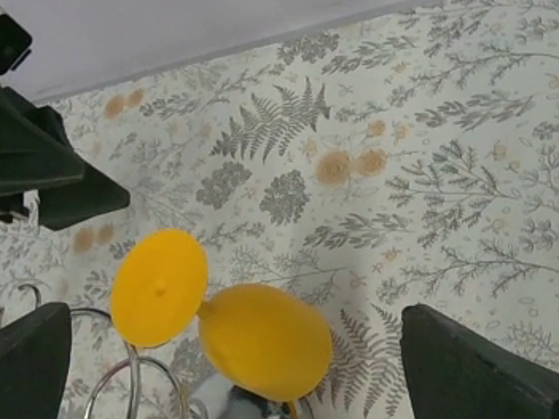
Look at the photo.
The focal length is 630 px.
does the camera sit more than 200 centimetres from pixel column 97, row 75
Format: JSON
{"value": false}

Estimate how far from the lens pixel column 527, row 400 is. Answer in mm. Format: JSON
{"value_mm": 87}

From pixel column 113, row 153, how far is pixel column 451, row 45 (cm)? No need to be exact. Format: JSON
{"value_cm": 46}

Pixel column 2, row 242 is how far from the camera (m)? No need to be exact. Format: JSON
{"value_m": 0.90}

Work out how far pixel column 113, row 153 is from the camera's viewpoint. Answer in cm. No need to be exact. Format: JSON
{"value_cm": 84}

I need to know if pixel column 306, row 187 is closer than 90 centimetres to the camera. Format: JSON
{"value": true}

